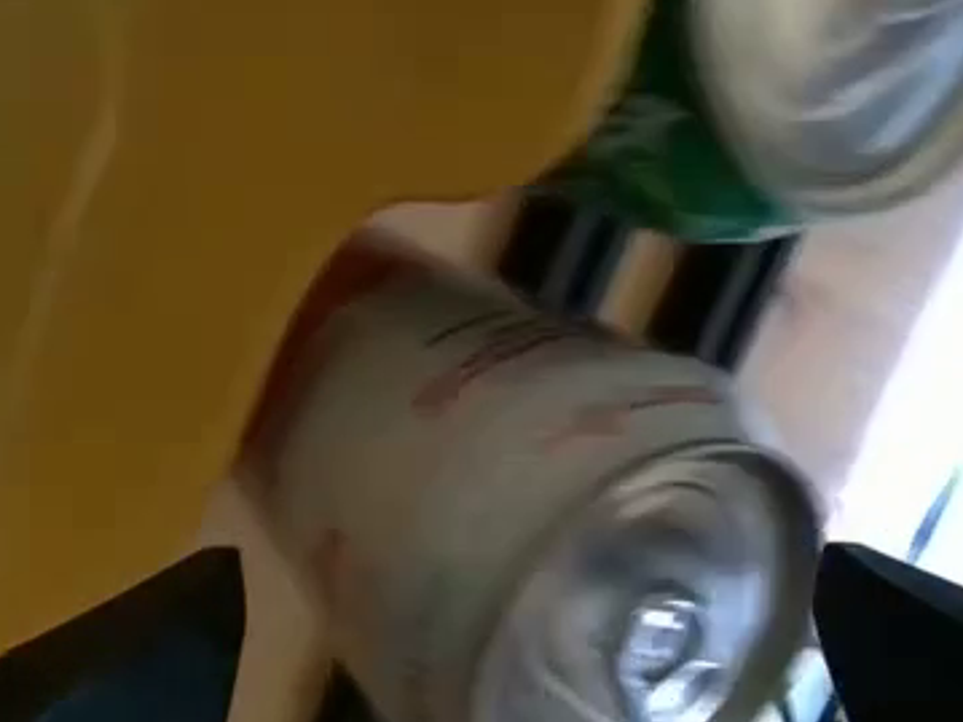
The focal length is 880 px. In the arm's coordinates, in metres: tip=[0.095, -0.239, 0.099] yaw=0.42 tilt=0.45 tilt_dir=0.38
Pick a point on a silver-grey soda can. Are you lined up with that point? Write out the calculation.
Silver-grey soda can: pixel (545, 522)
Spot straight below the gripper: (538, 600)
Offset right in the image: about 0.002 m
Offset up in the image: about 0.010 m
Image right, in the arm's axes = (cos(yaw), sin(yaw)) = (cos(0.42), sin(0.42)) = (0.913, 0.408)
Image up, in the arm's axes = (-sin(yaw), cos(yaw)) = (-0.408, 0.913)
Move = offset right * image right + offset up * image up = 0.002 * (0.913, 0.408) + 0.010 * (-0.408, 0.913) = (-0.002, 0.010) m
New position = tip + move = (0.095, -0.239) + (-0.002, 0.010) = (0.093, -0.229) m
Length of the move = sqrt((-0.002)^2 + 0.010^2) = 0.010 m
Lined up (within 0.02 m)? 0.010 < 0.02, so yes
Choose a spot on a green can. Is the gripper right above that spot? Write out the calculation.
Green can: pixel (824, 79)
Spot straight below the gripper: (538, 600)
Offset right in the image: about 0.028 m
Offset up in the image: about 0.061 m
Image right, in the arm's axes = (cos(yaw), sin(yaw)) = (cos(0.42), sin(0.42)) = (0.913, 0.408)
Image up, in the arm's axes = (-sin(yaw), cos(yaw)) = (-0.408, 0.913)
Move = offset right * image right + offset up * image up = 0.028 * (0.913, 0.408) + 0.061 * (-0.408, 0.913) = (0.001, 0.067) m
New position = tip + move = (0.095, -0.239) + (0.001, 0.067) = (0.096, -0.172) m
Length of the move = sqrt(0.001^2 + 0.067^2) = 0.067 m
Lined up (within 0.02 m)? 0.067 >= 0.02, so no
